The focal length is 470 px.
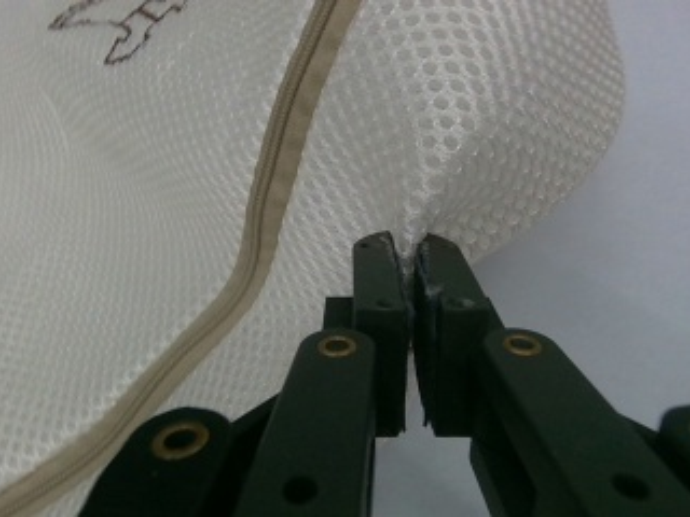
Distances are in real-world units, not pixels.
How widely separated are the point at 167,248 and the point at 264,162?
0.056 m

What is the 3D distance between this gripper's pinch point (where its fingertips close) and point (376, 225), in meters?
0.019

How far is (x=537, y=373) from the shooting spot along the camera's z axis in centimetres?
6.4

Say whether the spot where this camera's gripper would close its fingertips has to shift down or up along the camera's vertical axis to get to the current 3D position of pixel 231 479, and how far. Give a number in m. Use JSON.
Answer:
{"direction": "down", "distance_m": 0.021}

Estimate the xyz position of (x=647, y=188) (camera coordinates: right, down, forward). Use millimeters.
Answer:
(109, -25, 161)

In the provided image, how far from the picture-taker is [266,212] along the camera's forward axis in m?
0.153

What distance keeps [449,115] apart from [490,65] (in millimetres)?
14

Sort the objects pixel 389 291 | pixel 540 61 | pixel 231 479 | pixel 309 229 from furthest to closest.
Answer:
1. pixel 309 229
2. pixel 540 61
3. pixel 389 291
4. pixel 231 479

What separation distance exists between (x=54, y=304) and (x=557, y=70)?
0.609 ft

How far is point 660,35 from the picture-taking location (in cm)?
18.7

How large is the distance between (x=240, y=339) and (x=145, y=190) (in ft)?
0.269

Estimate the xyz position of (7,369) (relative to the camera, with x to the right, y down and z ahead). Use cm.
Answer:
(-11.6, 3.8, 16.8)

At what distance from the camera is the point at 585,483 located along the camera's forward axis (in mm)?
46

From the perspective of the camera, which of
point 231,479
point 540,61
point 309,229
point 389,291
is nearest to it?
point 231,479

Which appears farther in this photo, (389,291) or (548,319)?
(548,319)

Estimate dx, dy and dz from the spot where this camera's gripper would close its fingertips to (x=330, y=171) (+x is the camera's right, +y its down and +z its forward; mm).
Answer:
(-20, -31, 22)

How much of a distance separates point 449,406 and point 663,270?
0.114m

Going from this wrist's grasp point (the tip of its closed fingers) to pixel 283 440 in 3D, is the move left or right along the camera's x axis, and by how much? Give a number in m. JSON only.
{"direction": "left", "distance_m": 0.023}

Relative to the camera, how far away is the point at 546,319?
5.92 inches

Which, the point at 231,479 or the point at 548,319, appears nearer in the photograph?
the point at 231,479

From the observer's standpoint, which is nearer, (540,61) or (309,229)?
(540,61)

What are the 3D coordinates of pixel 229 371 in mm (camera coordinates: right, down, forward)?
(-34, 34, 143)

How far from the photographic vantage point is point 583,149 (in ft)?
0.419

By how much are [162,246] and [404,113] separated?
11.2 cm

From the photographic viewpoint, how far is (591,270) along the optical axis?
0.154m

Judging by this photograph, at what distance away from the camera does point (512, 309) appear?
0.154 m

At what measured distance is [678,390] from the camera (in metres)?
0.133
